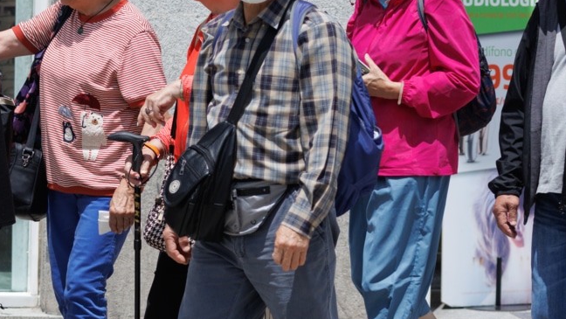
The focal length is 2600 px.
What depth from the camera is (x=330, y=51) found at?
23.7 feet

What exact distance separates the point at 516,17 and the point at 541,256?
5429 mm

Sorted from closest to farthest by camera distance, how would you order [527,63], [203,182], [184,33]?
[203,182], [527,63], [184,33]

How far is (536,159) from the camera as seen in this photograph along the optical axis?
28.8 feet

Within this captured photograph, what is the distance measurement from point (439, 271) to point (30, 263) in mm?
3767

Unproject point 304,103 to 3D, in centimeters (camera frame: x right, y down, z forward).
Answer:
(6, -16, 725)

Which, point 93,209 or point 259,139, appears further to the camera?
point 93,209

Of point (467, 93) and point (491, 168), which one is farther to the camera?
point (491, 168)

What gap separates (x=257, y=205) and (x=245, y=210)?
3 cm

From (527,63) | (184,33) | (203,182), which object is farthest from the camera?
(184,33)

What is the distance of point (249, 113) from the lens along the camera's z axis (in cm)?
738

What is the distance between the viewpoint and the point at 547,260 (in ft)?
28.8

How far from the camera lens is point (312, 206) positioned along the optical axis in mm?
7096

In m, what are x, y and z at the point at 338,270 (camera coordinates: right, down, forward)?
(0.30, 0.60, 13.99)

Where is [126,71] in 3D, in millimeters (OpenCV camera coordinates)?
(-572, -322, 9462)

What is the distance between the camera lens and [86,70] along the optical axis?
947 centimetres

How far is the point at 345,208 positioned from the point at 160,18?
5904 mm

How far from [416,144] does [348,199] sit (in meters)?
2.18

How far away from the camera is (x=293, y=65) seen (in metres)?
7.28

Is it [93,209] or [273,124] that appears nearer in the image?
[273,124]

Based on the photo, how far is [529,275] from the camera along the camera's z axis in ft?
48.5

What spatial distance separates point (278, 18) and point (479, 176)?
6941mm

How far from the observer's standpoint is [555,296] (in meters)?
8.71
